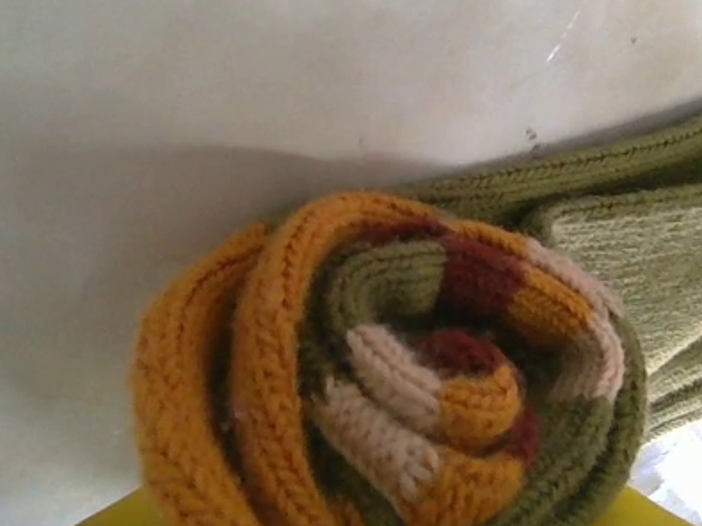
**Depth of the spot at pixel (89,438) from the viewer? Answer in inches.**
3.4 inches

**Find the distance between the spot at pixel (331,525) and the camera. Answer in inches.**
2.5 inches

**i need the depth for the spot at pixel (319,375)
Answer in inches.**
2.7 inches

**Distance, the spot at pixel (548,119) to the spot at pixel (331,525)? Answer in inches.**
2.2 inches

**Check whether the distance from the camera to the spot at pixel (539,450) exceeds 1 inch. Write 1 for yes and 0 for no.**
1

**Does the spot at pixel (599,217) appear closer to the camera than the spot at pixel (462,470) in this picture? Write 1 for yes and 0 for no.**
0

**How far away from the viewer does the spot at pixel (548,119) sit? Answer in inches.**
3.5 inches

